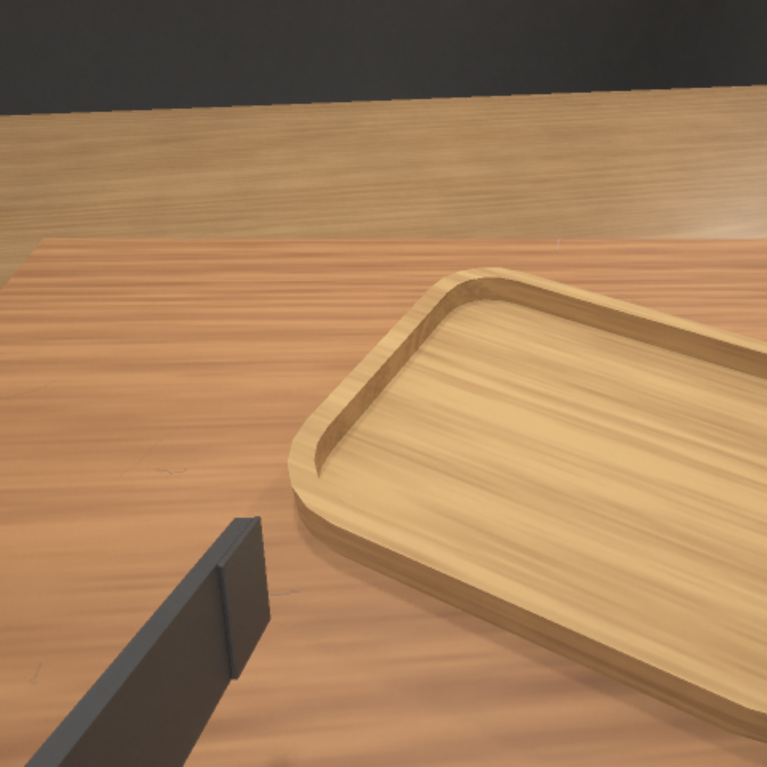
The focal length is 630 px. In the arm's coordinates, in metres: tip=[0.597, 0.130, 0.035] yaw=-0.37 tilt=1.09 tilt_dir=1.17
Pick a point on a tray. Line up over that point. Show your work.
Tray: at (604, 491)
Spot straight below the gripper: (516, 679)
Gap right in the image ≈ 0.028 m
Gap up in the image ≈ 0.056 m
Image right, in the arm's axes = (cos(yaw), sin(yaw)) = (cos(-0.37), sin(-0.37)) = (0.932, -0.362)
Image up, in the arm's axes = (-sin(yaw), cos(yaw)) = (0.362, 0.932)
Move = gap right × image right + gap up × image up = 0.028 × (0.932, -0.362) + 0.056 × (0.362, 0.932) = (0.046, 0.042) m
Target = tip + move = (0.597, 0.130) + (0.046, 0.042) = (0.643, 0.172) m
Distance to move = √(0.046² + 0.042²) = 0.062 m
Already lined up (within 0.02 m)? 0.062 ≥ 0.02, so no
